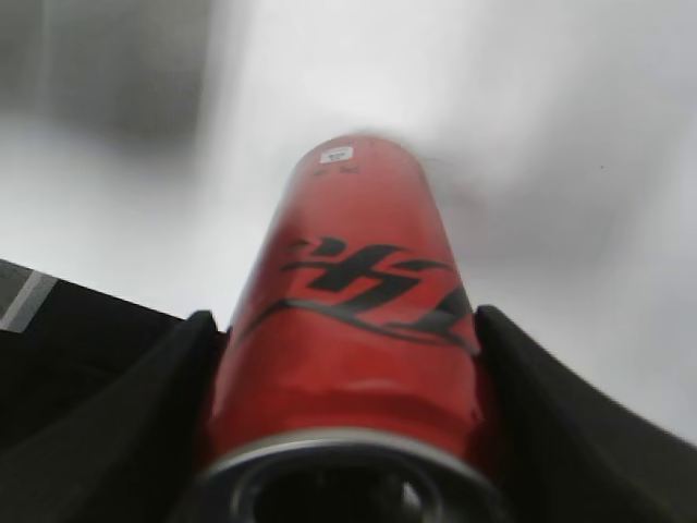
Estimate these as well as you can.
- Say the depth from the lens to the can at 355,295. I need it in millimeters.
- 97 mm.
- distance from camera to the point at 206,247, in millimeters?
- 241 mm.
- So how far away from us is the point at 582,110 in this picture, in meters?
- 0.218 m.
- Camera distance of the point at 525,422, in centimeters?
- 9.0 cm.
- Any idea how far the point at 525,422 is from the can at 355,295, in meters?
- 0.036 m.
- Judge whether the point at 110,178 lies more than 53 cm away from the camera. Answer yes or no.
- No.
